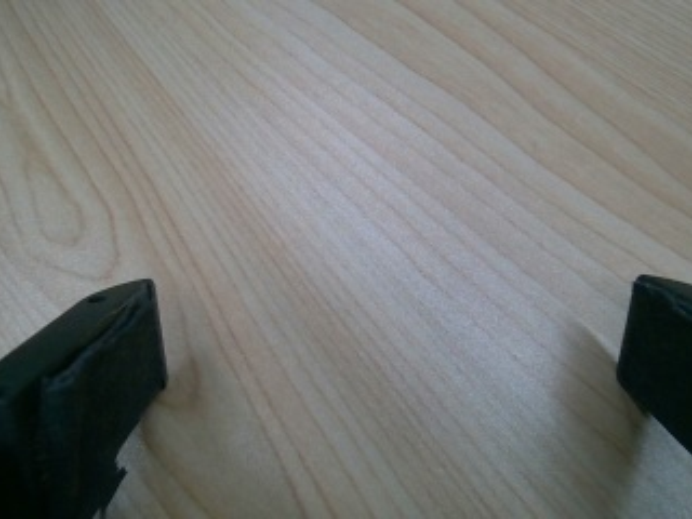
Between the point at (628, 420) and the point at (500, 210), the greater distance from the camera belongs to the point at (500, 210).
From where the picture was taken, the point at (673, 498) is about 9 centimeters away.
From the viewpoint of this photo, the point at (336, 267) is 11 centimeters away.
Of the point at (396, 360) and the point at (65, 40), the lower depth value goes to the point at (396, 360).
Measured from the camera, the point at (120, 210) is 11 centimeters away.
